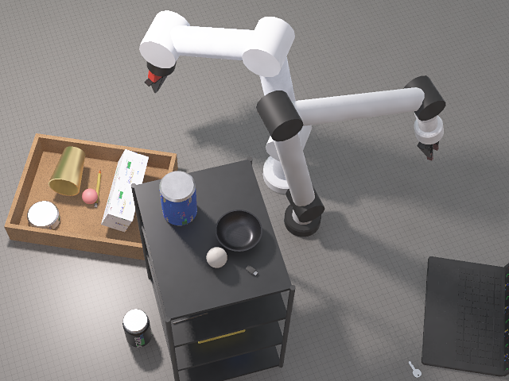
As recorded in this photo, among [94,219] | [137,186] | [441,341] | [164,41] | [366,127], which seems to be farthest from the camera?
[366,127]

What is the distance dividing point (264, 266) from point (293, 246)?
56.8cm

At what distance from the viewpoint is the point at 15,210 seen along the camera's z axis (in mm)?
2371

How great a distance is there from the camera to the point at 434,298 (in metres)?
2.330

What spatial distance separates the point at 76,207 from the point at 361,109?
0.871 m

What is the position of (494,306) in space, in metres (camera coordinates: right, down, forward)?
(0.625, 0.304, 2.322)

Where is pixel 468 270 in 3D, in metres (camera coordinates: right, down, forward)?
(0.571, 0.213, 2.372)

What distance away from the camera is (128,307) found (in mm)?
2308

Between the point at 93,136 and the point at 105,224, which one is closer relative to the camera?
the point at 105,224

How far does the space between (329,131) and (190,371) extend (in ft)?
2.711

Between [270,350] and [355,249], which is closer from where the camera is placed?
[270,350]

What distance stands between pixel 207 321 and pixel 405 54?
47.89 inches

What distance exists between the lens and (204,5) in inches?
111.69

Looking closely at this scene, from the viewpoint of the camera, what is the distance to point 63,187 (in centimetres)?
244.4

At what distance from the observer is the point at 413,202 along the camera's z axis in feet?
8.167

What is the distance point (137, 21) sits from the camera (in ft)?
9.170

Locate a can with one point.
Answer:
[44,215]

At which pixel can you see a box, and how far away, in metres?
[122, 191], 2.350 metres

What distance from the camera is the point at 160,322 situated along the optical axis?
2.289 meters
